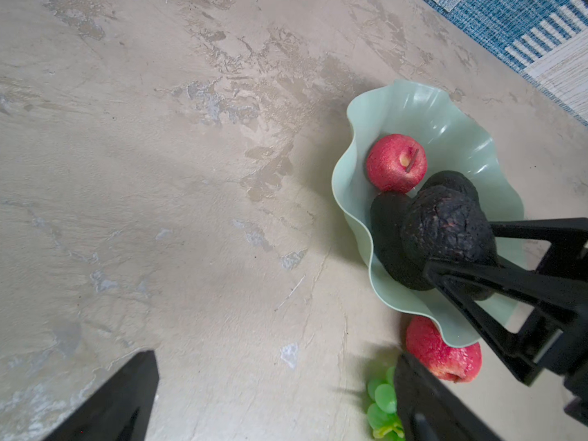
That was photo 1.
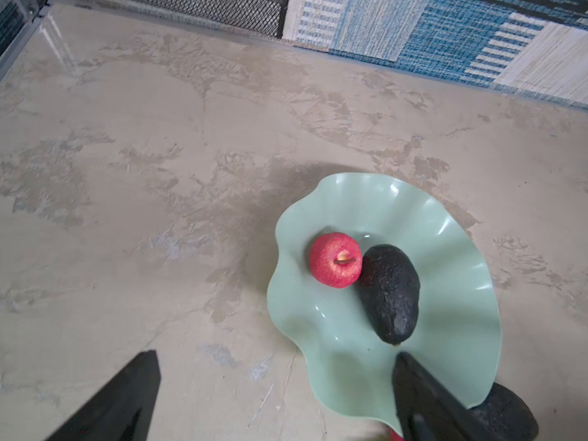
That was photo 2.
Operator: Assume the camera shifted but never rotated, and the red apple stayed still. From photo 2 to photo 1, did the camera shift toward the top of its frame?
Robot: no
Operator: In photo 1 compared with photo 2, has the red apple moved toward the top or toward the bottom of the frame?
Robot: toward the top
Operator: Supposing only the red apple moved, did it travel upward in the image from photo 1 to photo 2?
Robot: no
